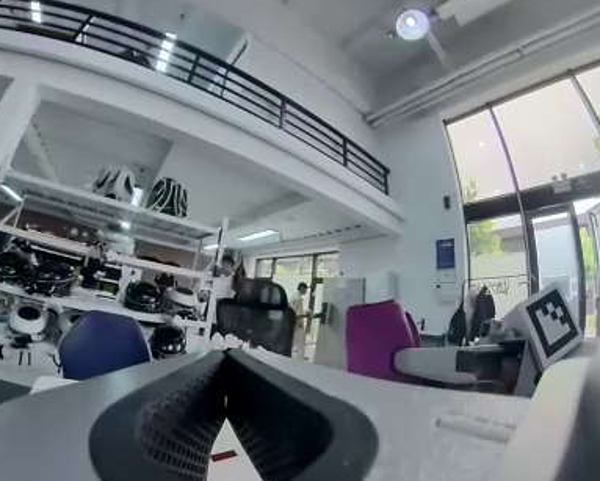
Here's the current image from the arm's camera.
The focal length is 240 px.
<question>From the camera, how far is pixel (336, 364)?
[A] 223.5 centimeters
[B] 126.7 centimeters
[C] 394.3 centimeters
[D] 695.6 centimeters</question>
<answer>C</answer>
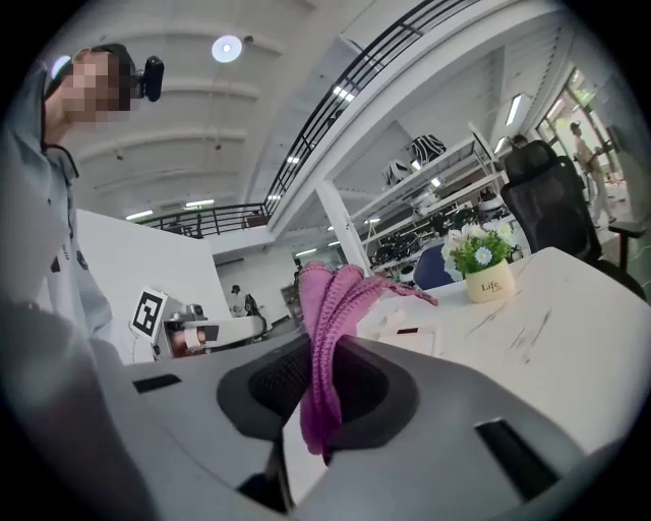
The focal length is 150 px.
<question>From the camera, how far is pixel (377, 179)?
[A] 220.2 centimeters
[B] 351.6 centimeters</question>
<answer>B</answer>
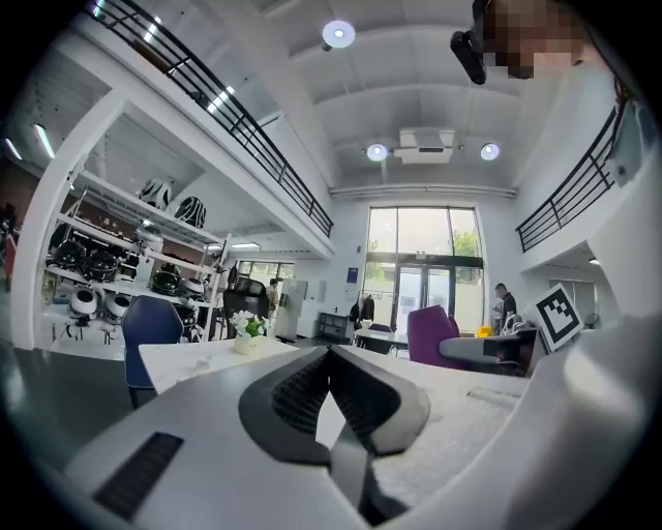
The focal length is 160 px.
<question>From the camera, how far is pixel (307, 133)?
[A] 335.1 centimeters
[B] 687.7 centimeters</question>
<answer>A</answer>
